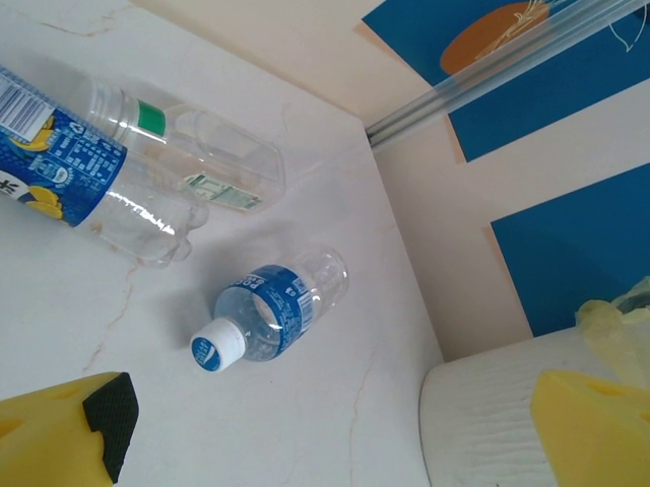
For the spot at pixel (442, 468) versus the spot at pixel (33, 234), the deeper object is the spot at pixel (442, 468).
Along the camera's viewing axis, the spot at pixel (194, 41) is 411 millimetres out.
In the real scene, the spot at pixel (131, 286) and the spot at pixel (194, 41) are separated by 280 millimetres, point to point.
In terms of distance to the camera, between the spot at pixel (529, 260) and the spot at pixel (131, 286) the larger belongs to the spot at pixel (529, 260).
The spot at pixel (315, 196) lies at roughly 497 millimetres from the camera.
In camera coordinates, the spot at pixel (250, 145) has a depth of 326 millimetres.
